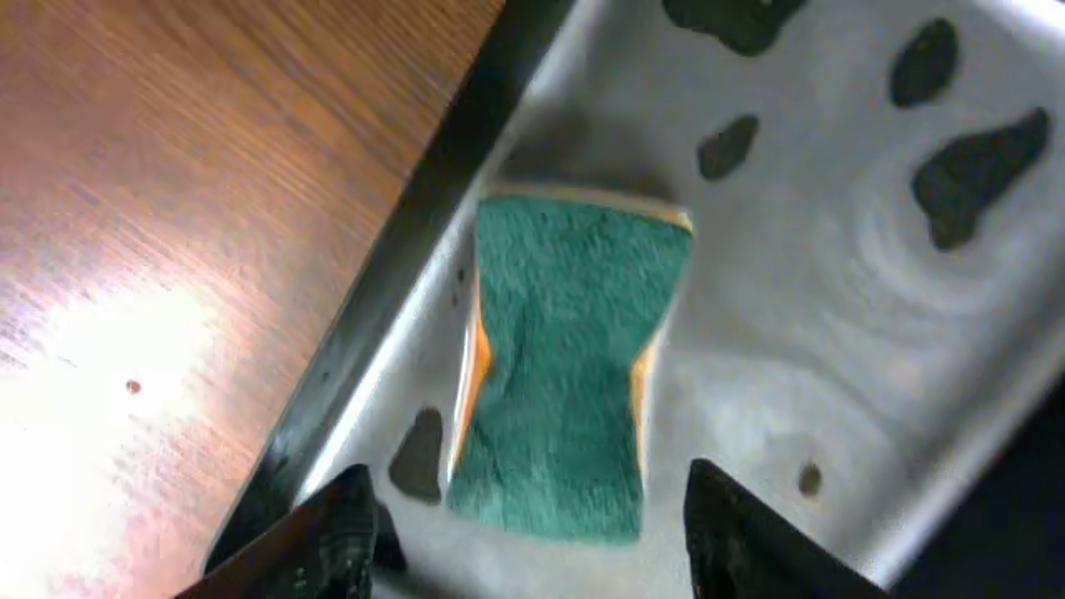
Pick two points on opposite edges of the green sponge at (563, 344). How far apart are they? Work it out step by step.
True size: about 9.0 cm
Edge pixels: (530, 533), (589, 204)
Size in pixels = sqrt((589 - 530)^2 + (533 - 204)^2) = 334 px
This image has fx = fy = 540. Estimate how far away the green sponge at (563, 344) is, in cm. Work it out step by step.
Depth = focal length * true size / size in pixels = 540 * 9.0 / 334 = 14.6 cm
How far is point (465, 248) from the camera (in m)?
0.17
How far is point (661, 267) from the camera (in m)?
0.14
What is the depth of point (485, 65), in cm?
15.9
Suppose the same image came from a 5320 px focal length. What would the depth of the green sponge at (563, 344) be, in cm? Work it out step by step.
Depth = focal length * true size / size in pixels = 5320 * 9.0 / 334 = 143.4 cm
